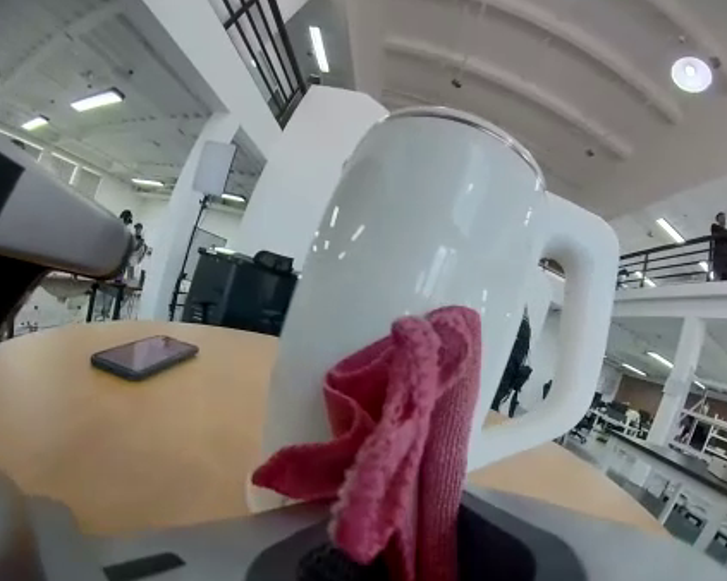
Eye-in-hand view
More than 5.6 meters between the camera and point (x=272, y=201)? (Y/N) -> N.
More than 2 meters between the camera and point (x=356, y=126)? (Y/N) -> Y.
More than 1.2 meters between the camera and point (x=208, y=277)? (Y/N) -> Y.
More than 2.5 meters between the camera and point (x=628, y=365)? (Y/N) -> Y.
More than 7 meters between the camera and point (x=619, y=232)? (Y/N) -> N.
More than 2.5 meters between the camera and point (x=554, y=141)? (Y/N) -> Y.
